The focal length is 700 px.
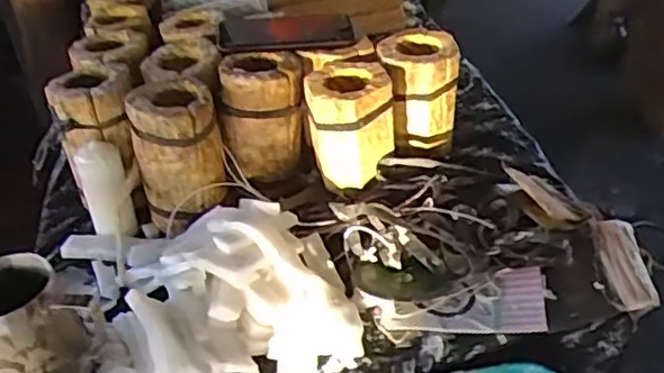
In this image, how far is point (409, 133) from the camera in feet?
2.594

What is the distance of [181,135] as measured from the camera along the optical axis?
693 mm

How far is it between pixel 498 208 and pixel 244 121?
28.0 cm

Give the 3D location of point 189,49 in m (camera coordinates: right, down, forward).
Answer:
(-0.167, -0.160, 0.821)

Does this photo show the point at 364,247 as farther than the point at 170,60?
No

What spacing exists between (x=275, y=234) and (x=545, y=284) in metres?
0.258

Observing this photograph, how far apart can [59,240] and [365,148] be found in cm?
35.4

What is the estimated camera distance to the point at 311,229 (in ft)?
2.312

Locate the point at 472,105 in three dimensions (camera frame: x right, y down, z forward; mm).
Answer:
(187, -109, 935)

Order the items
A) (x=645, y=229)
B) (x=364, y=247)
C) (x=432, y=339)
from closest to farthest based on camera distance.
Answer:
1. (x=432, y=339)
2. (x=364, y=247)
3. (x=645, y=229)

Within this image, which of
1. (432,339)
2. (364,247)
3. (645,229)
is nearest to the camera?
(432,339)

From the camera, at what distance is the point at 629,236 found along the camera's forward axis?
67.1cm

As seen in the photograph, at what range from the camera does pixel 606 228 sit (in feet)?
2.263

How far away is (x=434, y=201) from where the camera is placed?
70.1 cm

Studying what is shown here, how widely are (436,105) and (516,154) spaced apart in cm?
13.9

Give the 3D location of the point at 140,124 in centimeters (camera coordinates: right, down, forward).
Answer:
(-19.1, -6.2, 69.8)

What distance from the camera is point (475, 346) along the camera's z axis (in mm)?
621

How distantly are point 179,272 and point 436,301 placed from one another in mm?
240

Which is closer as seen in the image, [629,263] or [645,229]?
[629,263]

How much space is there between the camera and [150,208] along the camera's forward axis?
2.525 feet

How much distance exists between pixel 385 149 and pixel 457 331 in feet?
0.704

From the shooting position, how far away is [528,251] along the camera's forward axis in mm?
678

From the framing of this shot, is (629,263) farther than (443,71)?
No
